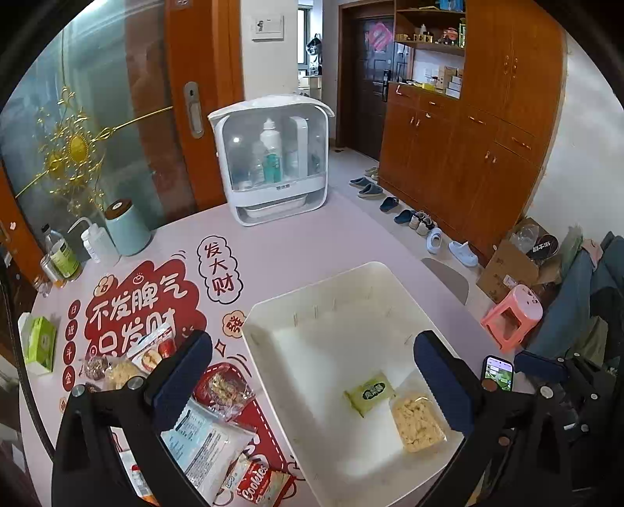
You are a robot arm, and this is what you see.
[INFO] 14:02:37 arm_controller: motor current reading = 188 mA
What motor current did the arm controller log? 188 mA
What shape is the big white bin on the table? Rectangular with rounded corners
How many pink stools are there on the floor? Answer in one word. One
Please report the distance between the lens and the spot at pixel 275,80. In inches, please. 19.8
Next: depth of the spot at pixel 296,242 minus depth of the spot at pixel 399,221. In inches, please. -49.7
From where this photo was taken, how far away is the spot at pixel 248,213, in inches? 22.3
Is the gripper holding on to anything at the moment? No, the grippers don't appear to be holding anything.
